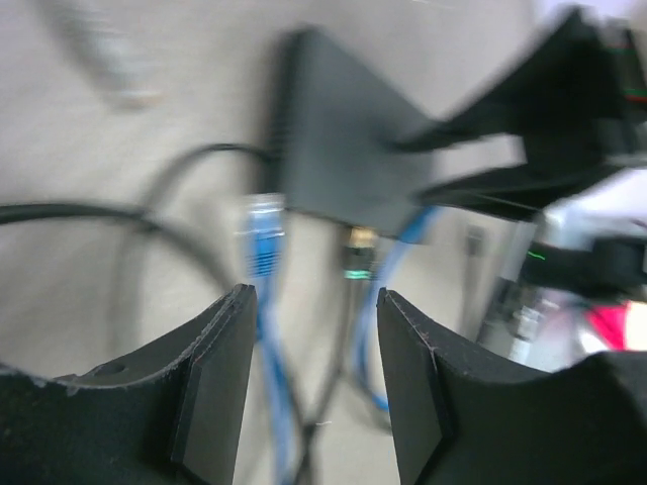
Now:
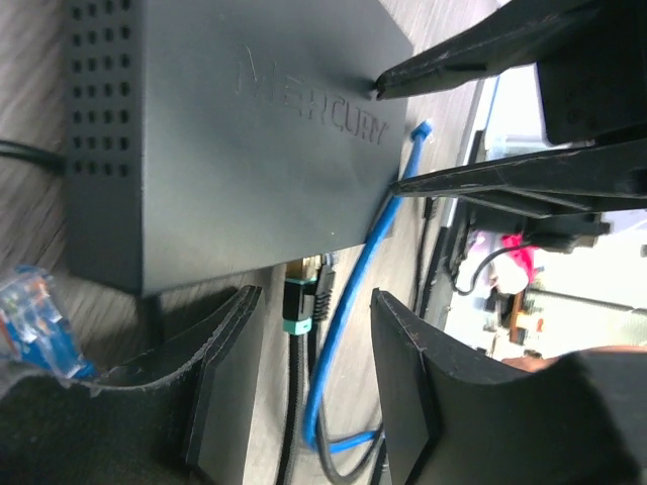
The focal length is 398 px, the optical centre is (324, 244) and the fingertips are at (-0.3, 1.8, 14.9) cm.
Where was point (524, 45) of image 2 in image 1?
[490, 121]
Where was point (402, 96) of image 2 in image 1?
[423, 152]
